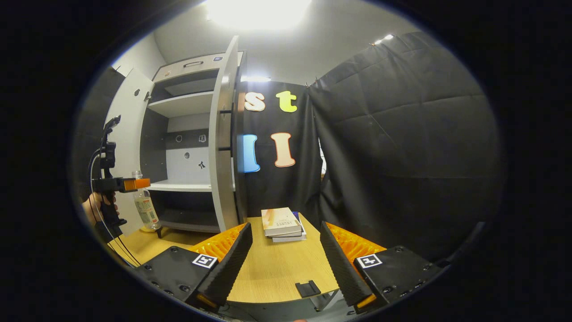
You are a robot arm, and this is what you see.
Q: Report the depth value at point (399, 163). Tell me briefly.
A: Its depth is about 501 mm.
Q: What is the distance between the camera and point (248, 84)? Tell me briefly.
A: The depth is 1048 mm.
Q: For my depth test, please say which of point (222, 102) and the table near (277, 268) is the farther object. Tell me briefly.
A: The table near (277, 268).
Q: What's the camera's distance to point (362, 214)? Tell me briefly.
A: Approximately 716 mm.
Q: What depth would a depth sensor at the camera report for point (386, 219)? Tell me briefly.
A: About 557 mm from the camera.
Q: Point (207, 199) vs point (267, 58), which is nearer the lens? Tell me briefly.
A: Point (207, 199) sits closer.
